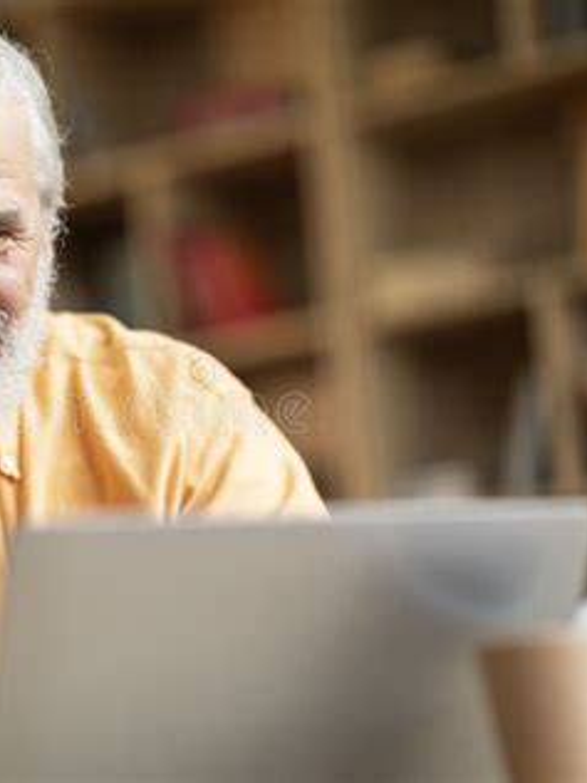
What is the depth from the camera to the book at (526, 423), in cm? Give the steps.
Edge pixels: (528, 368), (528, 495)
Real span across the view ≈ 22.5 cm
Apparent span = 495 - 368 = 127 px
Focal length ≈ 2260 px
Distance from the camera = focal length * real span / apparent span = 2260 * 22.5 / 127 = 400.4 cm
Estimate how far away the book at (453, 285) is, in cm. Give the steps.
Edge pixels: (371, 295), (513, 271)
Real span across the view ≈ 26.2 cm
Apparent span = sqrt((513 - 371)^2 + (295 - 271)^2) = 144 px
Distance from the camera = focal length * real span / apparent span = 2260 * 26.2 / 144 = 411.2 cm
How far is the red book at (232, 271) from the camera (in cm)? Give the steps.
Edge pixels: (220, 228), (220, 326)
Real span across the view ≈ 19.2 cm
Apparent span = 326 - 228 = 98 px
Distance from the camera = focal length * real span / apparent span = 2260 * 19.2 / 98 = 442.8 cm
